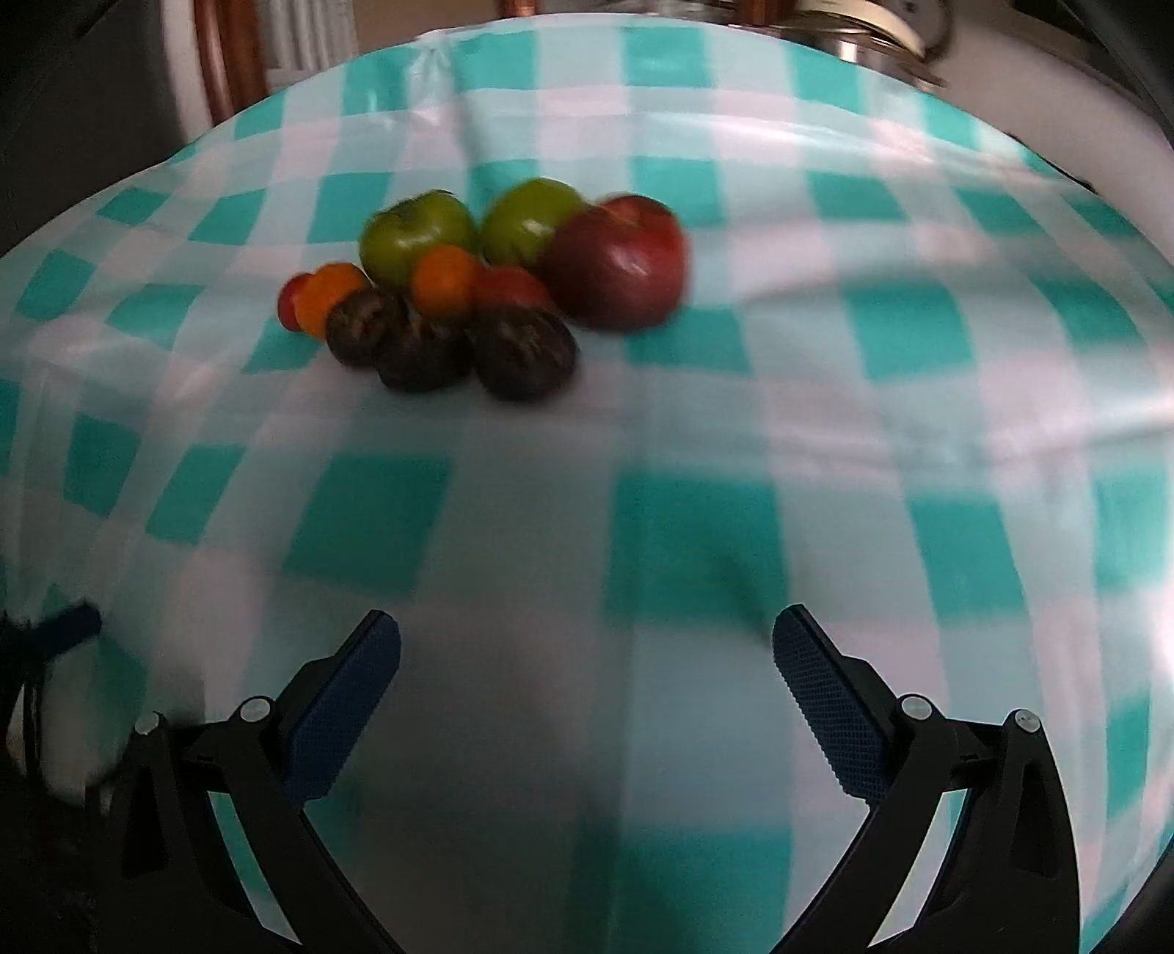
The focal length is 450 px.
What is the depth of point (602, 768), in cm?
9.9
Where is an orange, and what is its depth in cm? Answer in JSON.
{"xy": [336, 279], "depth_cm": 18.8}
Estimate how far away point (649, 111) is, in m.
0.21
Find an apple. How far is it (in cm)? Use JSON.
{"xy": [613, 266], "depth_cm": 16.6}
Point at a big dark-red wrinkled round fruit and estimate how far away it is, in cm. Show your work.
Location: (523, 349)
Endpoints: (474, 362), (576, 344)
Apparent size = sqrt((576 - 474)^2 + (362 - 344)^2) = 104 px
True size: about 4.0 cm
Distance from the camera = focal length * true size / apparent size = 450 * 4.0 / 104 = 17.3 cm
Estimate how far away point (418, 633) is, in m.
0.12
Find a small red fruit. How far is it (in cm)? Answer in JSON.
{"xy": [295, 282], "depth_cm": 20.3}
